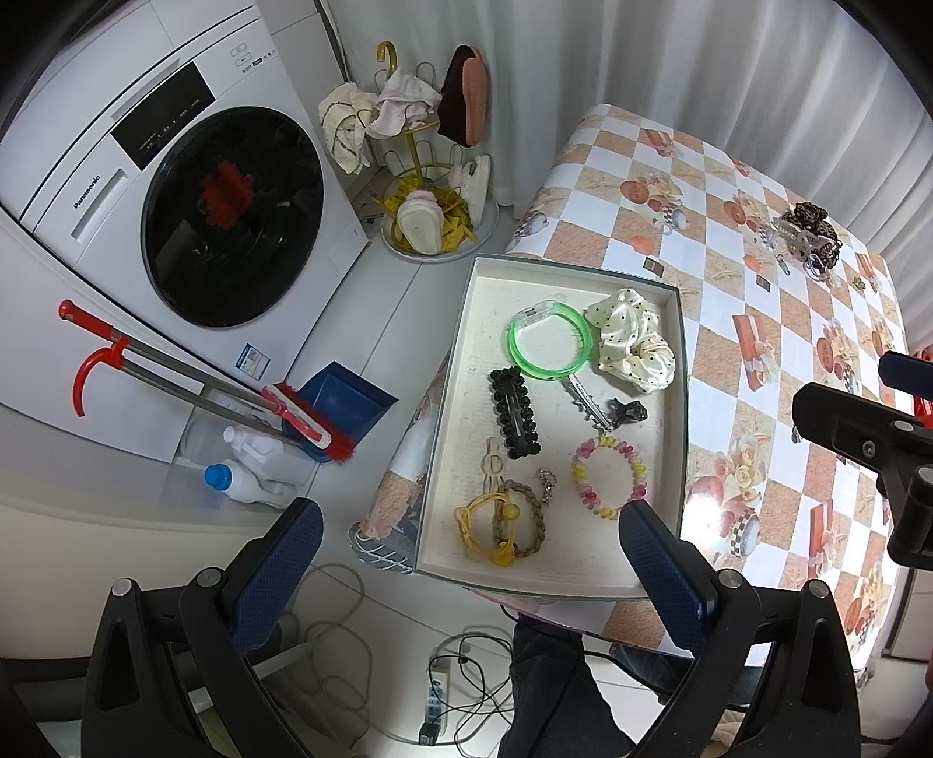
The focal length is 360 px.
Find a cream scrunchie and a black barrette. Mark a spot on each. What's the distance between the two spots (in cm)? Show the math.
Cream scrunchie: pixel (623, 359), depth ≈ 29.4 cm
Black barrette: pixel (510, 393), depth ≈ 31.3 cm
Gap across the image ≈ 10.3 cm
Depth gap = 31.3 - 29.4 = 1.9 cm
Total distance = sqrt(gap across the image^2 + depth gap^2) = sqrt(10.3^2 + 1.9^2) = 10.5 cm
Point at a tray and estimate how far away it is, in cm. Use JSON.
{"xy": [581, 561], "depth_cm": 27.4}
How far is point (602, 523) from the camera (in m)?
0.281
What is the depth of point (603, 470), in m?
0.293
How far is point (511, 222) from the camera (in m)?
1.110
